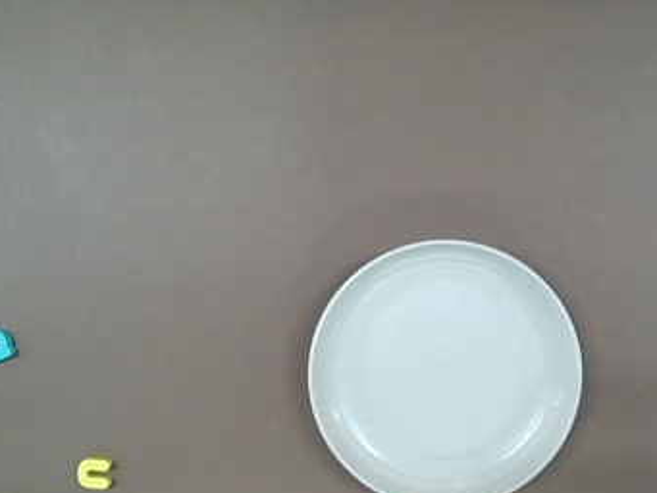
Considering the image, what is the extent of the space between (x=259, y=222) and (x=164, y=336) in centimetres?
11.3

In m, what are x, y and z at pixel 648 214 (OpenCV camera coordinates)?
(0.236, -0.024, 0.535)

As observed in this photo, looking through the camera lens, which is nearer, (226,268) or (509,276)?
(509,276)

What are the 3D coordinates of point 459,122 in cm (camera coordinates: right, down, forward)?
(9.7, -9.1, 55.0)

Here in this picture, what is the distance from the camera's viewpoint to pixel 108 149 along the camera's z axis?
0.58 m

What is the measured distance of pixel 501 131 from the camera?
0.55 meters

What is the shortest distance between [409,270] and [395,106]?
12.0 cm

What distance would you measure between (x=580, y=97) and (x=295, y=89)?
20.9 cm

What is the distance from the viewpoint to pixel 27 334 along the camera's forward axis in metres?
0.59

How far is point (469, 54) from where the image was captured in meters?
0.55

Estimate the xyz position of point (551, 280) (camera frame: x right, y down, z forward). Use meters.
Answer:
(0.166, 0.025, 0.543)

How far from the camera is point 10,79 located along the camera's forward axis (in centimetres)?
58.6

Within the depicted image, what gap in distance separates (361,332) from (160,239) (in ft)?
0.54

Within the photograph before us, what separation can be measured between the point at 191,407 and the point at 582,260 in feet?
1.03

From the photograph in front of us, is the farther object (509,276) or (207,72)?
(207,72)

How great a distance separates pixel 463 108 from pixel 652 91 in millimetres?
138

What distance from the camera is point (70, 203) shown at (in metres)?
0.58

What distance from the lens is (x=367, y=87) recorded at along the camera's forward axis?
1.826 ft

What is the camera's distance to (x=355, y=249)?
1.833 ft

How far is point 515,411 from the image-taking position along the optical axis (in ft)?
1.78
